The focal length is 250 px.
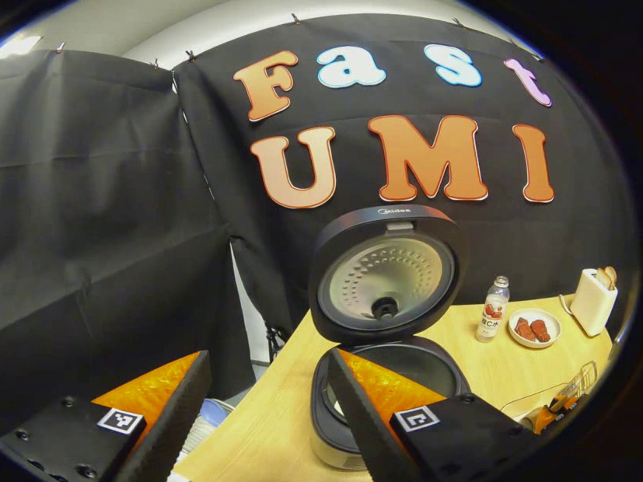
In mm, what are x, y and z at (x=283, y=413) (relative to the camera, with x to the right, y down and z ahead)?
(-55, 404, 395)

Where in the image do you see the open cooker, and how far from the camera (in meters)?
(410, 364), 0.372 meters

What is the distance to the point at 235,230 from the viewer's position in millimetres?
1066

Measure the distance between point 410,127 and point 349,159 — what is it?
245mm

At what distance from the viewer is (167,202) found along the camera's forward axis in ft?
2.452

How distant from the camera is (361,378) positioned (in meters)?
0.108

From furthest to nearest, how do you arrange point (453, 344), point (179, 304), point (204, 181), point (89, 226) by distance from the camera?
point (204, 181) → point (179, 304) → point (453, 344) → point (89, 226)

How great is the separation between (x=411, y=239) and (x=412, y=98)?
0.655 meters

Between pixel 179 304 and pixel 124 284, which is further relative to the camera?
pixel 179 304

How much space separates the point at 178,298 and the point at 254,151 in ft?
2.312

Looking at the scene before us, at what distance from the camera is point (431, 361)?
0.349 metres

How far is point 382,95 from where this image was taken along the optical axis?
2.211 feet

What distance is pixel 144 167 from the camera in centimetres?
65.2

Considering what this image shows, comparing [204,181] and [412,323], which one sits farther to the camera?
[204,181]

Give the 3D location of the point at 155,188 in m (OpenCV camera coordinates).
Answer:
(-0.558, -0.219, 0.696)

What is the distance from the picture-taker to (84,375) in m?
0.314

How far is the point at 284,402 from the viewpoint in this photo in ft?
1.412

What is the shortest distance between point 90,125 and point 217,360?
125.7 centimetres
